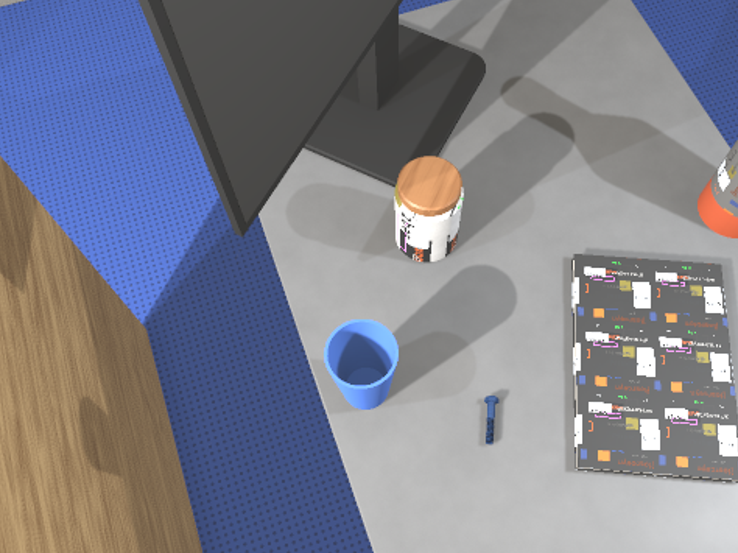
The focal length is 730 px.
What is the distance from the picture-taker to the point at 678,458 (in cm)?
69.2

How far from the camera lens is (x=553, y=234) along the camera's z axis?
821mm

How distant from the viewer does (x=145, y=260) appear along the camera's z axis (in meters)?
1.57

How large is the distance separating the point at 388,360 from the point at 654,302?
296mm

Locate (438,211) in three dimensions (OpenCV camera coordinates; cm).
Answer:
(6.8, -6.4, 71.5)

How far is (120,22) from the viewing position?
6.149 ft

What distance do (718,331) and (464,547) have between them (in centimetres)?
34.6

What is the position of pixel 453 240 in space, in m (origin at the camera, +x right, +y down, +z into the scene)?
(0.092, -0.039, 0.791)

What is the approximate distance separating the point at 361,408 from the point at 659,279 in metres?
0.35

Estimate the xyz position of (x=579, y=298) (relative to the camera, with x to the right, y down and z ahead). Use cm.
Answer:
(22.5, 2.3, 77.1)

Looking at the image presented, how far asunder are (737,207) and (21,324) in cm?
79.1

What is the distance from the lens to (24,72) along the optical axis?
1.81m

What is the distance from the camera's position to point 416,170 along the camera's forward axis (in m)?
0.73

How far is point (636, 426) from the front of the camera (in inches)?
27.86

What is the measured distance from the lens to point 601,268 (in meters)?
0.79

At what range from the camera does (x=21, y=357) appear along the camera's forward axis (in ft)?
2.62
